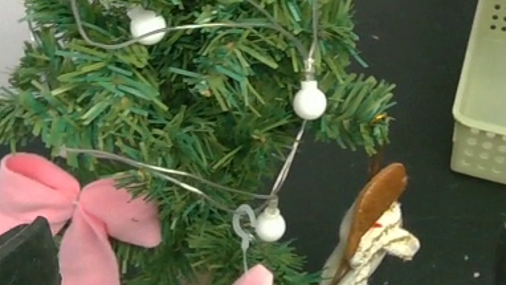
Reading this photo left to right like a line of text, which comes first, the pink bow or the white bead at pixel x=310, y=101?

The pink bow

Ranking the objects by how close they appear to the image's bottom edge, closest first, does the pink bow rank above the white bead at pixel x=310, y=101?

Yes

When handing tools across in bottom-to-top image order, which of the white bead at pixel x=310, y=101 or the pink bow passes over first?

The pink bow

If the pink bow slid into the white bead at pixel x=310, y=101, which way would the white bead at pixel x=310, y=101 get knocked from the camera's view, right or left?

Right

